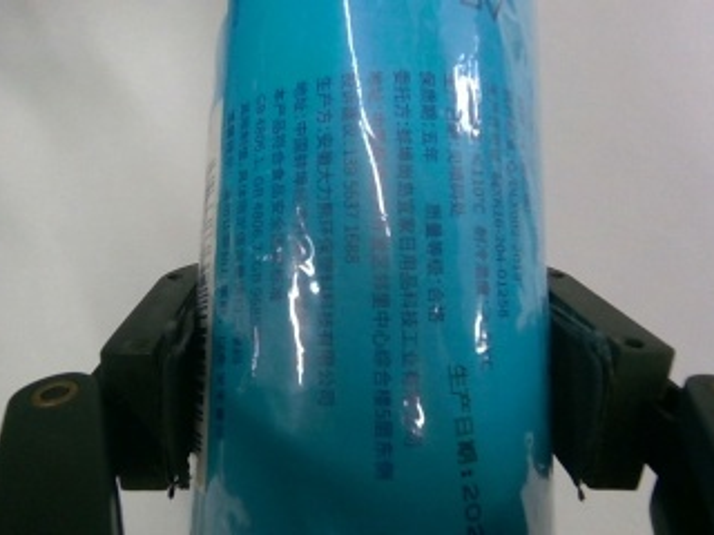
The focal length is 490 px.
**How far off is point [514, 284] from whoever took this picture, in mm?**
71

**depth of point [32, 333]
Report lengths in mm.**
212

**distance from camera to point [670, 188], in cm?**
19.2

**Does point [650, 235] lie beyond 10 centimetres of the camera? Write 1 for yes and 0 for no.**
1

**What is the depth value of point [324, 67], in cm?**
6.8

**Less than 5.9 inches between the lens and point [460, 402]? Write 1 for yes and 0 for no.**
1

